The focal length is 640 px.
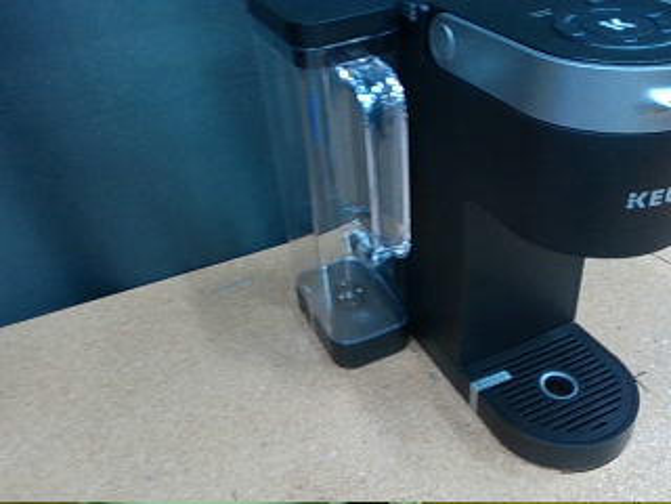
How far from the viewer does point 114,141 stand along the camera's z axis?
1.999ft

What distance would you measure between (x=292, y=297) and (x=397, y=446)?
209 mm

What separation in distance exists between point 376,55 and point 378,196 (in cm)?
9.0

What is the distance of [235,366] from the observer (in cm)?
58.5

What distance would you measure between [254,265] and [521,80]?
428 millimetres

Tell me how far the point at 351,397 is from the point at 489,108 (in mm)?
282

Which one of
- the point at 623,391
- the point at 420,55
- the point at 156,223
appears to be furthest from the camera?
the point at 156,223

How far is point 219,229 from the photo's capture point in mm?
698

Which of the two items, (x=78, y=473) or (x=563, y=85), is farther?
(x=78, y=473)

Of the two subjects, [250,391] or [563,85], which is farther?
[250,391]

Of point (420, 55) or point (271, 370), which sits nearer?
point (420, 55)

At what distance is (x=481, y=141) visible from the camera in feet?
1.27

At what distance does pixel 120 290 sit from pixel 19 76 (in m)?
0.24

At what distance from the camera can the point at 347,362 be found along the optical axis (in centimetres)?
56.6

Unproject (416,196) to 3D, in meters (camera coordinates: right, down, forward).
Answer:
(0.054, -0.042, 0.489)

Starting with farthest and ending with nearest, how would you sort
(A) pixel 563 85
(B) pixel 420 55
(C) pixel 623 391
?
(C) pixel 623 391 > (B) pixel 420 55 > (A) pixel 563 85

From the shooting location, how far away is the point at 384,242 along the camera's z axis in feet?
1.48

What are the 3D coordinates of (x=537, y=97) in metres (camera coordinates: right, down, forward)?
(0.098, -0.078, 0.329)

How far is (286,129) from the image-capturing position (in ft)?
1.55

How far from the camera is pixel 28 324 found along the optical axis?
65.3 cm

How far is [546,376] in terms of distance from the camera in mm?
510

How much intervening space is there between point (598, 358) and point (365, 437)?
0.20 m

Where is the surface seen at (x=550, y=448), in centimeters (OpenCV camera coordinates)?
(14.6, 14.1, 46.3)
